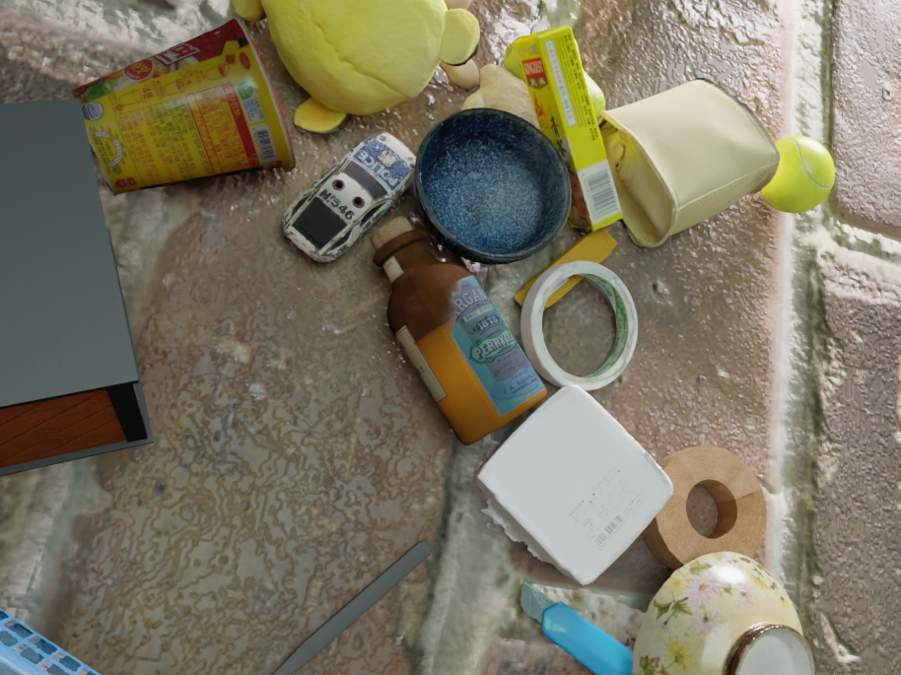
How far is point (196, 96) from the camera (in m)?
0.524
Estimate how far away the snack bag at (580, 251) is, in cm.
68.6
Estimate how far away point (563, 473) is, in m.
0.584
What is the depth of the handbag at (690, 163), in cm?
72.5
